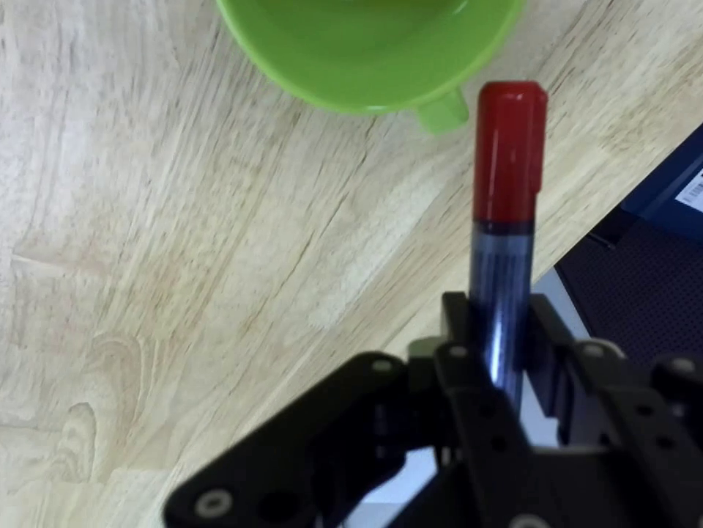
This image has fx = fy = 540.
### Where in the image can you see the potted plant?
I can't spot any potted plant.

### From where this photo was taken, how far away is the red marker?
0.14 m

### How far from the camera would you say pixel (80, 173) is?
0.28 m

### Pixel (655, 313) is how far from the camera?
0.87 m

